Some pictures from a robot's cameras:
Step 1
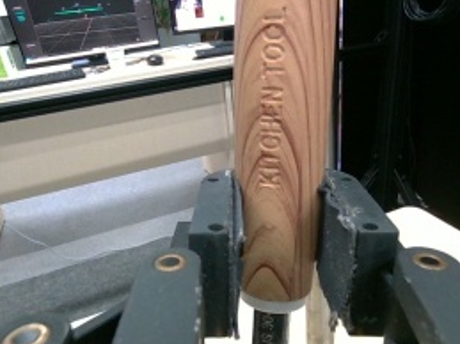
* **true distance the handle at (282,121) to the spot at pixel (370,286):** 4.1 cm
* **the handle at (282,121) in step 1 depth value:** 9.1 cm
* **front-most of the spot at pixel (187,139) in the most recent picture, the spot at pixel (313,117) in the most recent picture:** The spot at pixel (313,117) in the most recent picture
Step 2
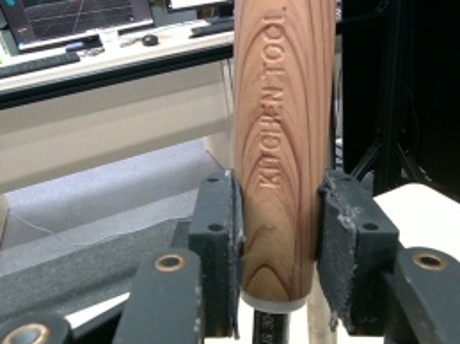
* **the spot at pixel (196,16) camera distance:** 202.6 cm
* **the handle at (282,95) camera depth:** 9.0 cm
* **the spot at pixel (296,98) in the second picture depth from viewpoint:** 9.1 cm
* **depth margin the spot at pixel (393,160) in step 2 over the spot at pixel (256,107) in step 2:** 143.8 cm
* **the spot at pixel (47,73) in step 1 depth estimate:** 170.6 cm
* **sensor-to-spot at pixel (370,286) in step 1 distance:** 7.7 cm
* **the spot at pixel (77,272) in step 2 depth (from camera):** 161.0 cm
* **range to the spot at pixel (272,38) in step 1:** 8.8 cm
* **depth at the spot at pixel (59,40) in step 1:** 177.9 cm
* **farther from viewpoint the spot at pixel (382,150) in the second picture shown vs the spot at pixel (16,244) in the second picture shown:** The spot at pixel (16,244) in the second picture shown
